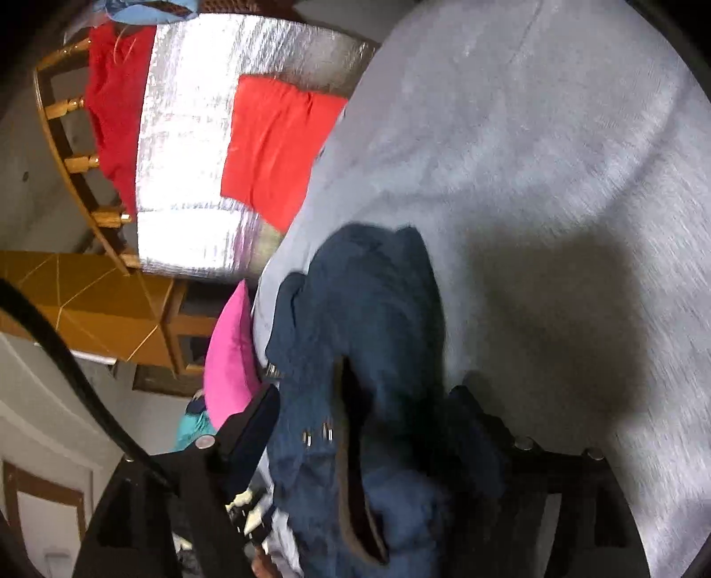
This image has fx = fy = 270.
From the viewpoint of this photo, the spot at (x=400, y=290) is 148 mm away.
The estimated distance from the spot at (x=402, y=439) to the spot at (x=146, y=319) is 1128 mm.
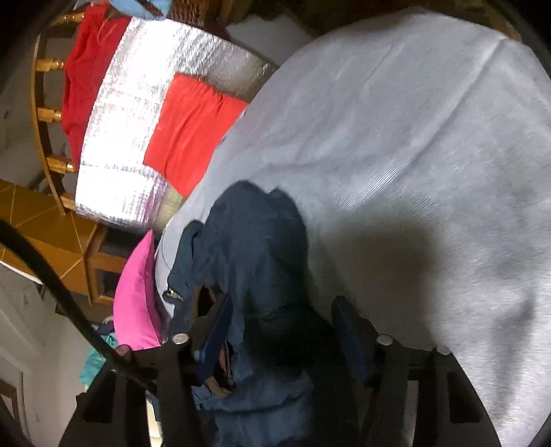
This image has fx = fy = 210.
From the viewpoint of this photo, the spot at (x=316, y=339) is 116 mm away.
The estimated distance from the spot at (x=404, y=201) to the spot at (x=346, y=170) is 54 mm.
